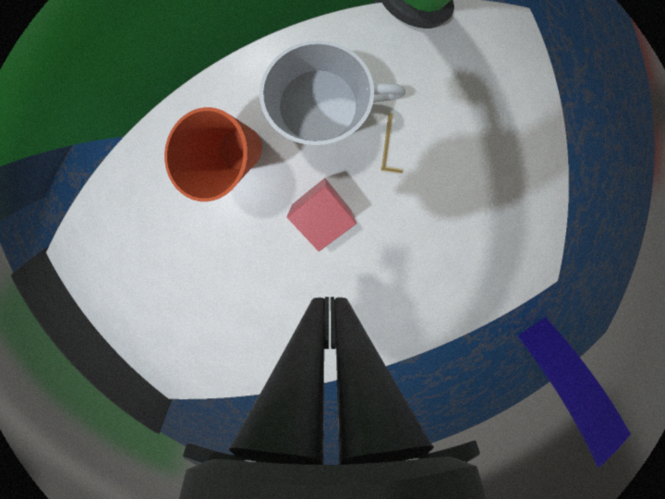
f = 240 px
1. how far is the mug at column 320, row 92 off the gripper centerline, left or right (cm)? Format: JSON Count left as positive.
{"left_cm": 0.9}
2. Please say distance from gripper finger tip until the cube. (Unit: cm) Format: JSON
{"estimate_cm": 11.8}
3. Follow the gripper's pointing line: does it get within 5 cm of the hex key? Format: JSON
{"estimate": false}
4. How far should the fingers shift up or down, in the wrist frame, to be in line with the cup at column 210, row 153 (cm)? Format: JSON Count down as positive.
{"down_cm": -7.6}
5. How far left/right must the TCP travel to sit in line with pixel column 145, row 196 (cm)? Format: JSON Count left as positive.
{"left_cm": 25.3}
